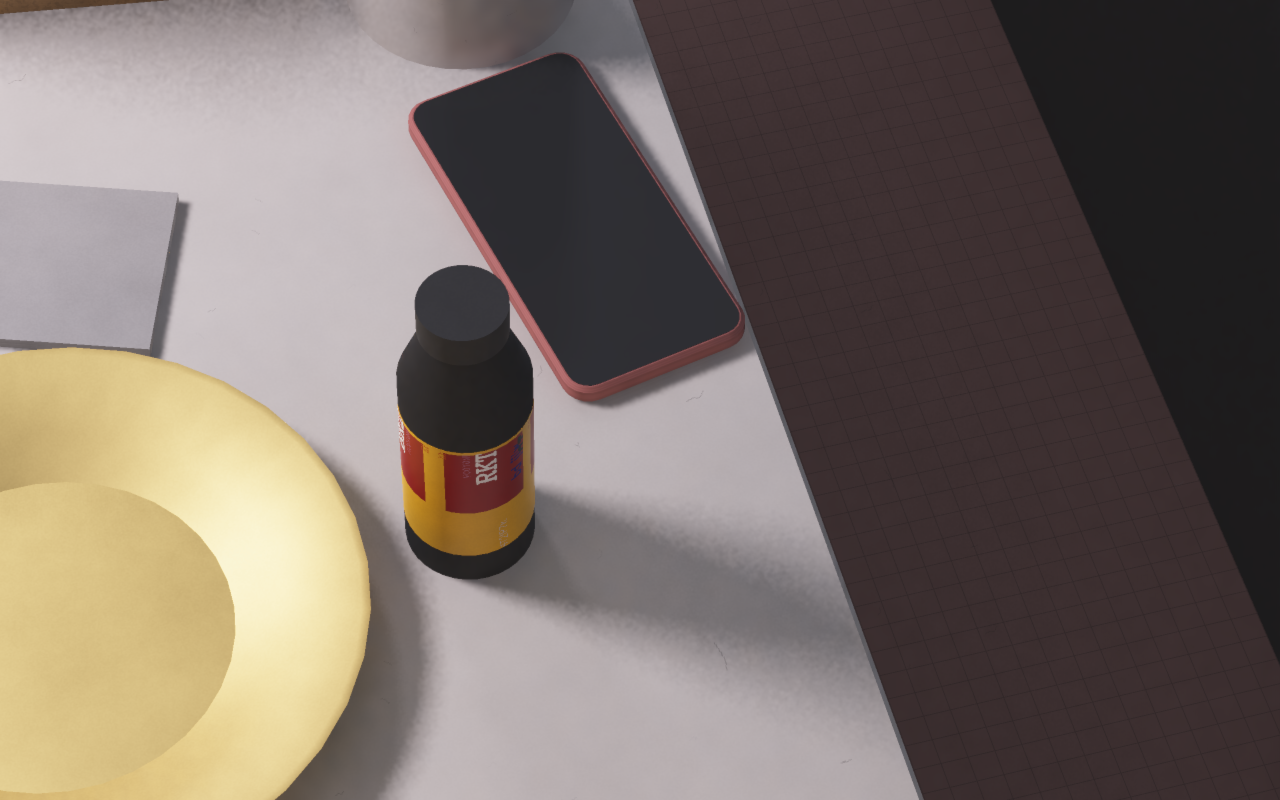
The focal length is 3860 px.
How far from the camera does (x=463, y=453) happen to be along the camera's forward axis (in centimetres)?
124.2

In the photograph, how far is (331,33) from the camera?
1.443 metres

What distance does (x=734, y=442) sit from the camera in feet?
4.390

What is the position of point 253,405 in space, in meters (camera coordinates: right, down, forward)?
(-0.132, 0.002, 1.320)

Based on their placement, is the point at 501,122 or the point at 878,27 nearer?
the point at 501,122

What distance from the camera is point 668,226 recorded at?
138.2 centimetres

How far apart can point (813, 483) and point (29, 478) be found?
80.8 cm

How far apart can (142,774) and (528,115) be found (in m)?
0.301

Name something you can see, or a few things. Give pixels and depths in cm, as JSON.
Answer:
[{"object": "bottle", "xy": [466, 428], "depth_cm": 123.2}]

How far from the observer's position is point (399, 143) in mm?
1413

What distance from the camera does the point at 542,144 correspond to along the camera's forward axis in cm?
140.3

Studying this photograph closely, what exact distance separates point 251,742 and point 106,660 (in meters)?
0.063

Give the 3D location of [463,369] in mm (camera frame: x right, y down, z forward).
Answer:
(-56, -10, 1219)

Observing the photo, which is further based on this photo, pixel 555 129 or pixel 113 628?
pixel 555 129

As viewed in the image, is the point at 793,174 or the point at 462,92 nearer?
the point at 462,92

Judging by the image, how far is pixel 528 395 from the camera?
4.072ft

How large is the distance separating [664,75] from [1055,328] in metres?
0.280

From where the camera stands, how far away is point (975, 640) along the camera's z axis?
2.012 metres
